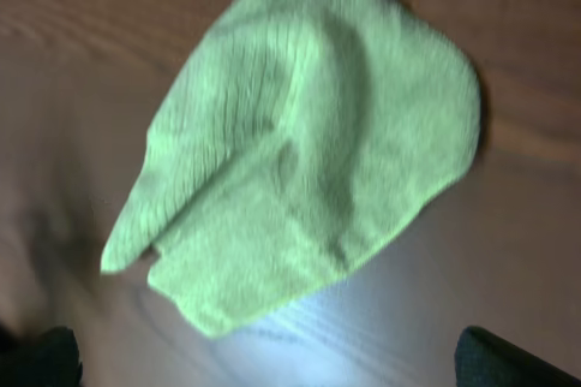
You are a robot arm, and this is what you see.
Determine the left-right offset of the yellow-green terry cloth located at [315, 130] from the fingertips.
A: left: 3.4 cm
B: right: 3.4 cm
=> B
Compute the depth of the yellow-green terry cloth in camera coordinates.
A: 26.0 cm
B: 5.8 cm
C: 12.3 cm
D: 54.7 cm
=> A
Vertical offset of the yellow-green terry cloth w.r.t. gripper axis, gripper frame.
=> up: 1.4 cm
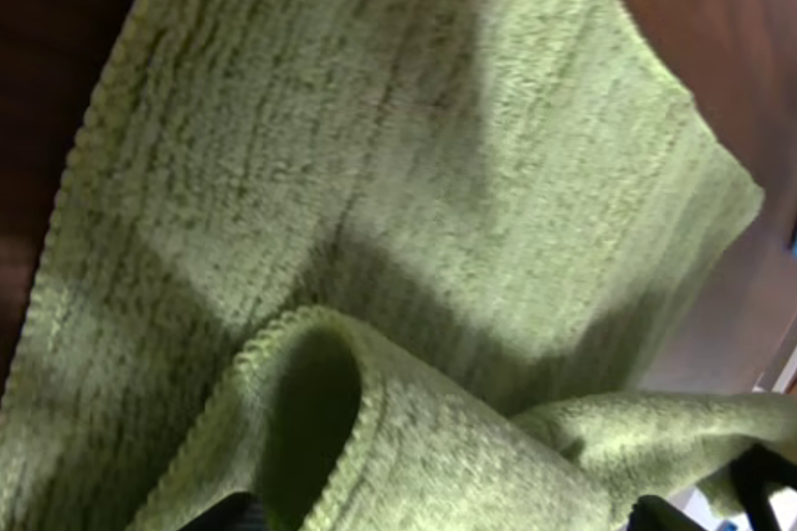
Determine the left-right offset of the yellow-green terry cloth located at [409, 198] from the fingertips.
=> left: 0.6 cm
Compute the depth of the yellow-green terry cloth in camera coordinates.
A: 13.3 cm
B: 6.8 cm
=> A
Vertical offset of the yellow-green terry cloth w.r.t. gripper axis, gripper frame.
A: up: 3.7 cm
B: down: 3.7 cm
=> A
